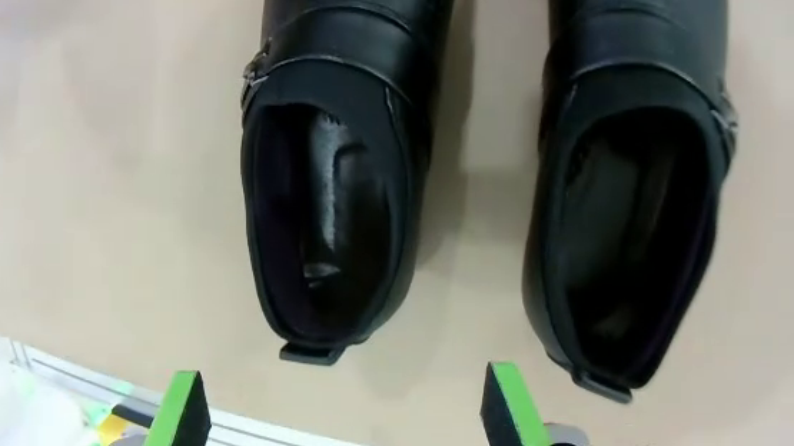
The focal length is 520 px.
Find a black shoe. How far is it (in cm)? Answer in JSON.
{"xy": [339, 92], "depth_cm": 16.3}
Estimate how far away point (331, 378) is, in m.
0.335
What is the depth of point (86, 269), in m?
0.375
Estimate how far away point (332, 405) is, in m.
0.344
